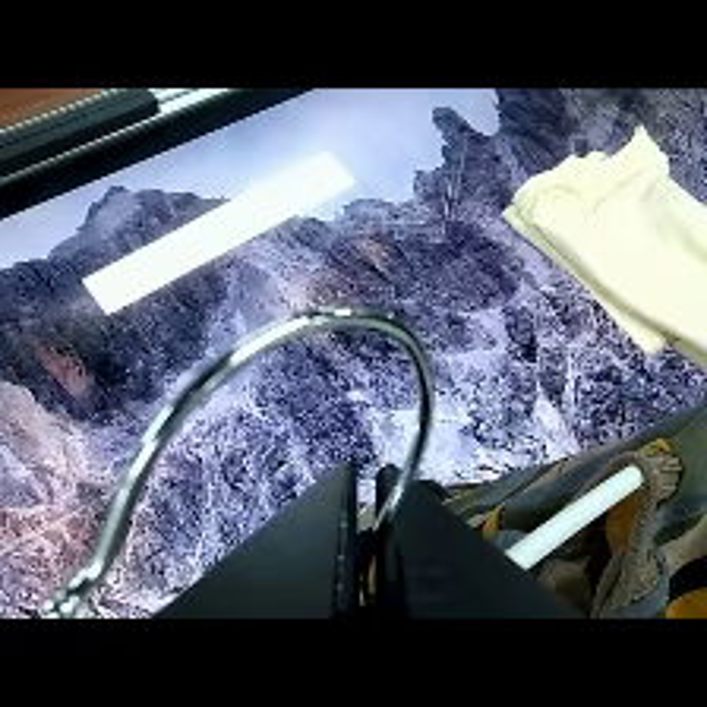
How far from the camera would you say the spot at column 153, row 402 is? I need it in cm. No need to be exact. 60 cm.
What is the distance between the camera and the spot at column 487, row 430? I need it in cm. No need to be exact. 59 cm.
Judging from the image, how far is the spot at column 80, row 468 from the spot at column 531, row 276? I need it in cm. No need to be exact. 42 cm.
